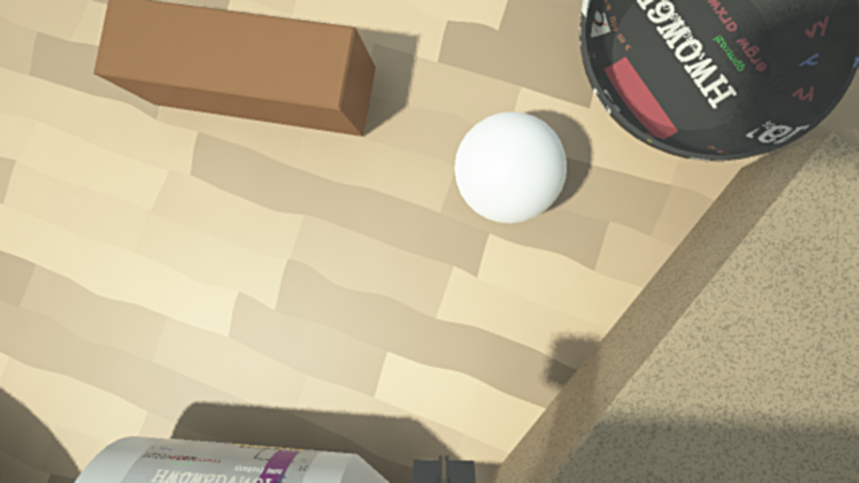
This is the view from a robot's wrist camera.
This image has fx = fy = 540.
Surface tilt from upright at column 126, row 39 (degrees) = 90
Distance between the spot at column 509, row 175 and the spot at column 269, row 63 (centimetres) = 9.2
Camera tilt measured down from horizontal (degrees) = 84
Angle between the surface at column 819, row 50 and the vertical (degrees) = 35
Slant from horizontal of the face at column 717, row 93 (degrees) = 0
